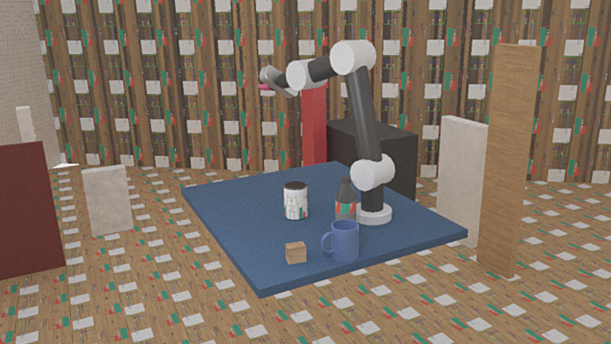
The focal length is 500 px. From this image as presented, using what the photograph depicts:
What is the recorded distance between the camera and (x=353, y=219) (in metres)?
1.475

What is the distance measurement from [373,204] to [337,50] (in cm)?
48.2

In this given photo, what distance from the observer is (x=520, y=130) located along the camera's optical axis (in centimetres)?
268.6

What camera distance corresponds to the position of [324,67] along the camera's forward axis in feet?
5.059

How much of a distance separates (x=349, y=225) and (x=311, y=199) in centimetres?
41.0

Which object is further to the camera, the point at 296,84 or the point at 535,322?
the point at 535,322

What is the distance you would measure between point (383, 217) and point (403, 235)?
3.71 inches

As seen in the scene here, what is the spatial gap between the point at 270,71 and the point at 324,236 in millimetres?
672

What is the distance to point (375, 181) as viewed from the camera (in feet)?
4.886

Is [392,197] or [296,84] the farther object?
[392,197]

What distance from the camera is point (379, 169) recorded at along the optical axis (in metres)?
1.500

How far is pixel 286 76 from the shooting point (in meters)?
1.658

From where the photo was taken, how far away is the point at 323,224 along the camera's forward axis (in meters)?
1.566

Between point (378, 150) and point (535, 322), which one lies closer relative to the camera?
point (378, 150)

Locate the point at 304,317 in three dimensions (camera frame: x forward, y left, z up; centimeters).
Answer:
(267.0, 0.6, -77.6)

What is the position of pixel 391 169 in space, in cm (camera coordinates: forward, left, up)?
(153.8, -26.7, 0.9)

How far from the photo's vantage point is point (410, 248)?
141.3 centimetres
